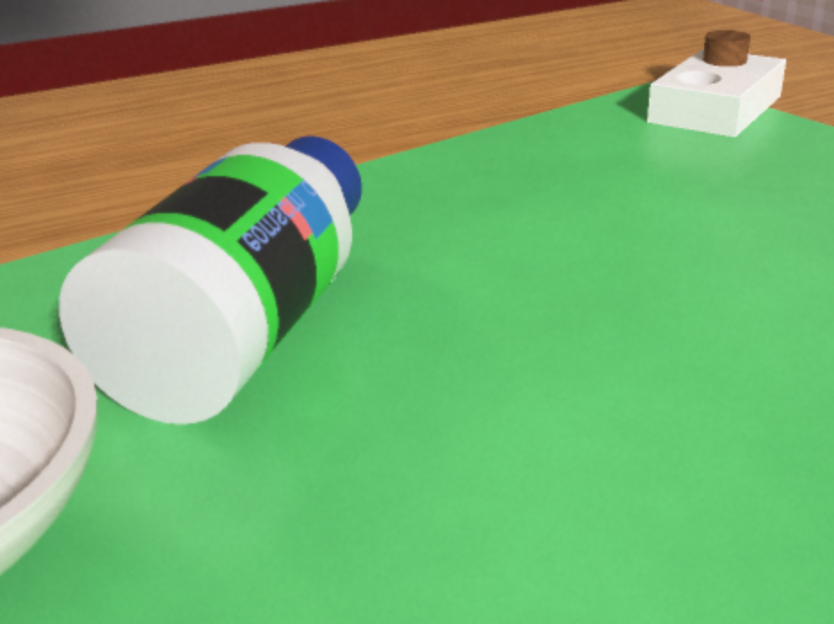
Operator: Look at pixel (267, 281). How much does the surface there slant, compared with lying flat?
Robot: Approximately 70°
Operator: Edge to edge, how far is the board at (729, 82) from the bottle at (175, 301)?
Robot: Approximately 169 millimeters
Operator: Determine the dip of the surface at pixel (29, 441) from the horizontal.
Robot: Approximately 46°
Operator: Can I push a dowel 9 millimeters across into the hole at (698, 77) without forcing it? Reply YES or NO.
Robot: YES
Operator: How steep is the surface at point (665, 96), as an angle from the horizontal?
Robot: Approximately 89°
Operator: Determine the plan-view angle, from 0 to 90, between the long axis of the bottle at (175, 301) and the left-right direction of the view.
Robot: Approximately 72°
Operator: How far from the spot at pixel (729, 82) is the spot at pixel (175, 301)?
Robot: Approximately 286 millimeters
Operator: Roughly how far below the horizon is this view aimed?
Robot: Approximately 29°
